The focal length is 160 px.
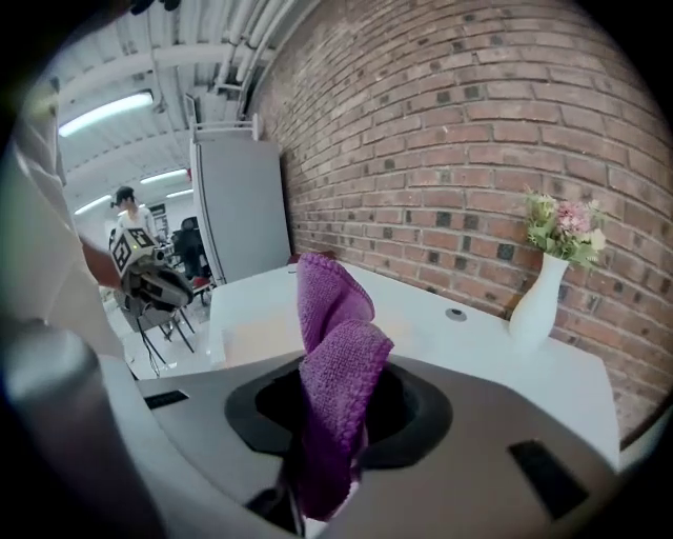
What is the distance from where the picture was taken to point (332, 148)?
2.121 ft

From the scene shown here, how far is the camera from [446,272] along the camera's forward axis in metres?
0.445

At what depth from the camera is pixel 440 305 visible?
41.8cm

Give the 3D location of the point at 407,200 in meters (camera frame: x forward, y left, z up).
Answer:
(0.475, -0.227, 0.233)

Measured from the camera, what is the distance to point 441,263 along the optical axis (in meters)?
0.453

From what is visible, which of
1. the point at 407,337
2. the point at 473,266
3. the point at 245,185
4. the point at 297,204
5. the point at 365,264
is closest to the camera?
the point at 407,337

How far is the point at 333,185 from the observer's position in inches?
28.45

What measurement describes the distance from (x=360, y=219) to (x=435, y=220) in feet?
1.037

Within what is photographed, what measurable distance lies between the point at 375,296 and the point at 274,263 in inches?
34.97

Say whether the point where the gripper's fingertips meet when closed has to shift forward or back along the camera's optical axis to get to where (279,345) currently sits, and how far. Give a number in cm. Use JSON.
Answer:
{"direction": "forward", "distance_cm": 21.8}

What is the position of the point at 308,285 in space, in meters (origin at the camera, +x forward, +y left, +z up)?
(0.082, 0.016, -0.008)

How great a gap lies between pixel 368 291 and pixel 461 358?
33.5 centimetres

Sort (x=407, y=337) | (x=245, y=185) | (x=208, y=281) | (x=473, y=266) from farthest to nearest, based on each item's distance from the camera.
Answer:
(x=208, y=281), (x=245, y=185), (x=473, y=266), (x=407, y=337)

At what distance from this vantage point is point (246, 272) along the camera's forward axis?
1014 millimetres

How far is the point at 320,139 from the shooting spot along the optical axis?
68.8cm

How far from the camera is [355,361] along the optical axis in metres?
0.060

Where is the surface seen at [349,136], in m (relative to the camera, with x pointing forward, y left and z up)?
(0.552, -0.047, 0.569)

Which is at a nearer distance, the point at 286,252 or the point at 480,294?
the point at 480,294

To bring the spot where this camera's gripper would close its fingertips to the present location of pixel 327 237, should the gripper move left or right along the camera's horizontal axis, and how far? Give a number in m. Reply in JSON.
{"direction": "left", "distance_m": 0.054}

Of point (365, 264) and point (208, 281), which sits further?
point (208, 281)

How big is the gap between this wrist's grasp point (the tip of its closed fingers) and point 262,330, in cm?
34.1

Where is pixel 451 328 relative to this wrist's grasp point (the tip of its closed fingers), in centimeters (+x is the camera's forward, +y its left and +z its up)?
(22.2, -28.4, -8.8)

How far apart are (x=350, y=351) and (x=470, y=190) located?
1.640 feet

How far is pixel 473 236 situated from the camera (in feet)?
1.165

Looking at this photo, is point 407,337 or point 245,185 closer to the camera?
point 407,337

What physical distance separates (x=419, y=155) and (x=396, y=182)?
0.376 ft

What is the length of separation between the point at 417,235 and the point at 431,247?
0.061 metres
